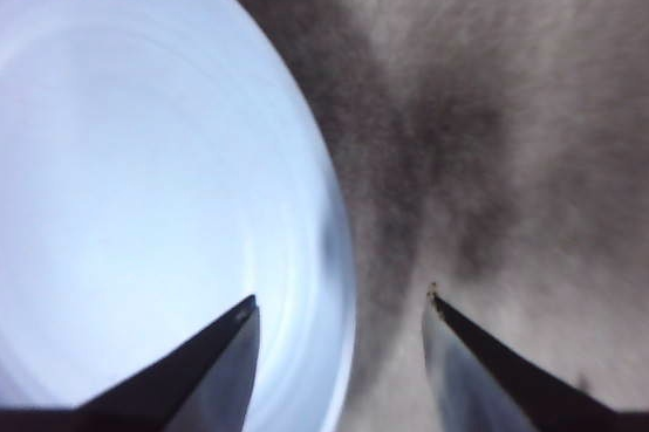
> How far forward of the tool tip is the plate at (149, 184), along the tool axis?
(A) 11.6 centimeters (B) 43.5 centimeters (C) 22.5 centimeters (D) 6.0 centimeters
D
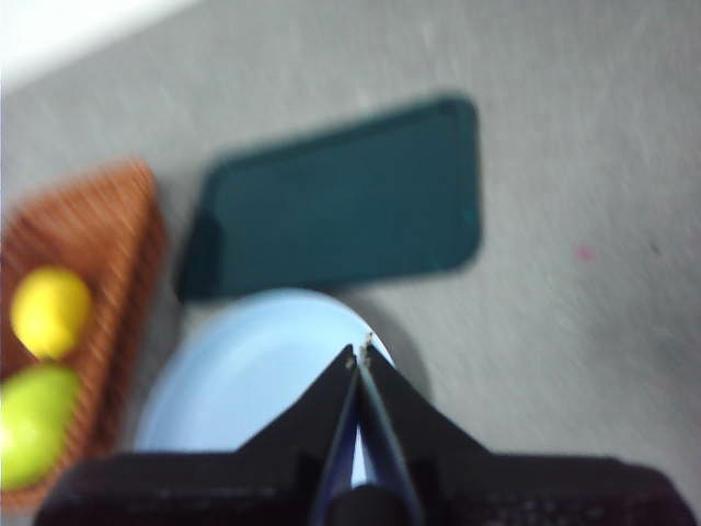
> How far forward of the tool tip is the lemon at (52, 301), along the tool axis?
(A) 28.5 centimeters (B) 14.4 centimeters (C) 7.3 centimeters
A
